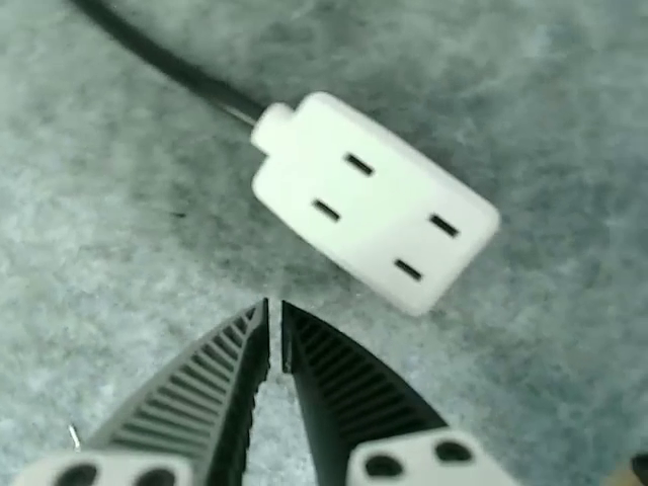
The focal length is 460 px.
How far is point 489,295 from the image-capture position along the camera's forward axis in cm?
11.6

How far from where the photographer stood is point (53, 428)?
0.451 ft

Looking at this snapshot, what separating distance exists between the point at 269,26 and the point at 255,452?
112 millimetres

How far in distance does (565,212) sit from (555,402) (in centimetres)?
5.4

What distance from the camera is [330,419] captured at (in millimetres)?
83

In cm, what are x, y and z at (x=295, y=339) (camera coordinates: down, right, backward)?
(2.3, -0.4, -10.5)

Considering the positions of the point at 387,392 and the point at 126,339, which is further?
the point at 126,339

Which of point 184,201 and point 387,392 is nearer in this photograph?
point 387,392

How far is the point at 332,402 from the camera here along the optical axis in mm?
87

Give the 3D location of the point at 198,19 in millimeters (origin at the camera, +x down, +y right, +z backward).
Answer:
(-45, -24, -96)

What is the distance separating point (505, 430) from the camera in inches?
5.10

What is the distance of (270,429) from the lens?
130mm

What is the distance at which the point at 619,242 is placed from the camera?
0.112m

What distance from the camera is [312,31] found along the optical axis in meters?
0.095

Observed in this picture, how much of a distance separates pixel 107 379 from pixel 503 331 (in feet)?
0.354

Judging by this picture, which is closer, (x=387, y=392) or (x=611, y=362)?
(x=387, y=392)

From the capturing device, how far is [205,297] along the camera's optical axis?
0.118m

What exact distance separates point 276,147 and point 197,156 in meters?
0.023

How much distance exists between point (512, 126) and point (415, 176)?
0.031 metres

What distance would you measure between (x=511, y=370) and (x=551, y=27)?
0.083 metres

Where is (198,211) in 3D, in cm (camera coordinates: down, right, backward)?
(-0.7, -2.8, -11.0)
